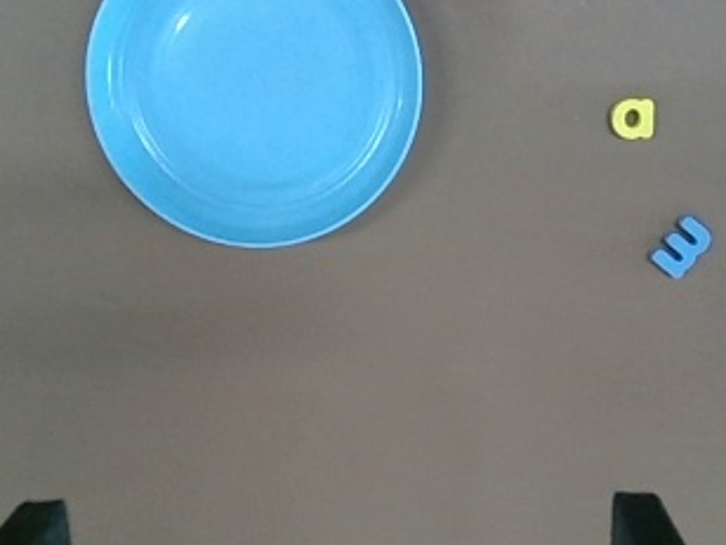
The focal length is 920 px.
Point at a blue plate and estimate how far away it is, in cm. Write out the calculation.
Location: (251, 50)
Edge pixels: (86, 79), (420, 79)
Span in pixels = 420 − 86 = 334 px
Physical span ≈ 19.7 cm
Distance from the camera = focal length × physical span ÷ span in pixels = 920 × 19.7 ÷ 334 = 54.3 cm
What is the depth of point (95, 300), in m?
0.586
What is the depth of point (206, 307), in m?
0.587
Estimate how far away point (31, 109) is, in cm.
56.4
